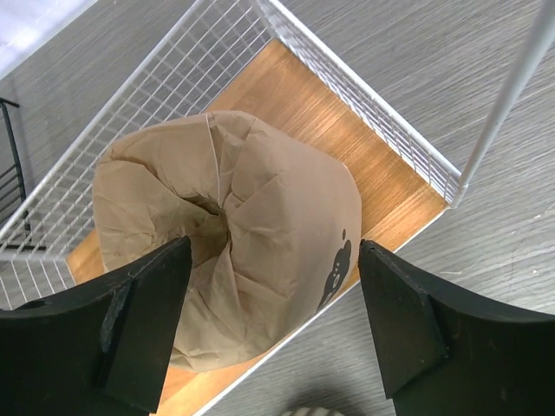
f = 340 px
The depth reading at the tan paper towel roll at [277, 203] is 0.13 m.
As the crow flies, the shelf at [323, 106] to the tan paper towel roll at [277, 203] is 0.15 m.
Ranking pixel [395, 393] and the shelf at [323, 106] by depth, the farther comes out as the shelf at [323, 106].
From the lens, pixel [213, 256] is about 0.15 m away.
